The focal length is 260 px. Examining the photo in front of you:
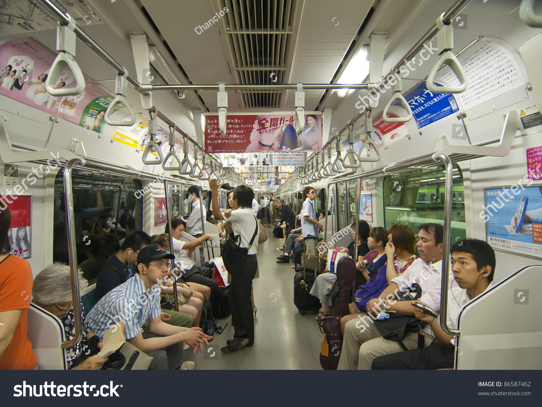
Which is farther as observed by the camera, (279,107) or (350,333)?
(279,107)

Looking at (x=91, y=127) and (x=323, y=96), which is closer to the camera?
(x=91, y=127)

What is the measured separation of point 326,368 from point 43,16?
13.5ft

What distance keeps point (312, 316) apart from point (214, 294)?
165 centimetres

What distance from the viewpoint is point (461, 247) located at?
197 cm

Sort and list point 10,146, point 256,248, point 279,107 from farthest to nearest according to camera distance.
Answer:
1. point 279,107
2. point 256,248
3. point 10,146

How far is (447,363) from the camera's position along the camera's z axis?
187 cm

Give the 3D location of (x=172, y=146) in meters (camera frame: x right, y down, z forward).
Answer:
(-1.30, -0.76, 3.49)

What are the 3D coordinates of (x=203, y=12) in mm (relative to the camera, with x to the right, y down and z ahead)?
(-629, -1785, 2475)

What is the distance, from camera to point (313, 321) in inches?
163

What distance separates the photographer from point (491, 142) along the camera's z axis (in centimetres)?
244

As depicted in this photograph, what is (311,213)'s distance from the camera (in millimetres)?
5938

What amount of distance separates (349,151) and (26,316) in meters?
3.32

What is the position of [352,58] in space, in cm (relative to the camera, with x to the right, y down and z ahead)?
(104, -184, 334)

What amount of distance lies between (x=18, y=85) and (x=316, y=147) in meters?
4.24

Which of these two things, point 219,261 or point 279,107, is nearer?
point 219,261

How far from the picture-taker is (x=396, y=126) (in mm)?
4508

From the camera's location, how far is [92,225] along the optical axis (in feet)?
11.4

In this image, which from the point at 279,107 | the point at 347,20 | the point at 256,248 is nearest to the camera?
the point at 347,20

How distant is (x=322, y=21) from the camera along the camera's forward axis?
261 centimetres

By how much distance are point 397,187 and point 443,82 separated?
188 cm

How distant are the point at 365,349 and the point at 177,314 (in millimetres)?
1967

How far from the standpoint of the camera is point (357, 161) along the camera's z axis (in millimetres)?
3371
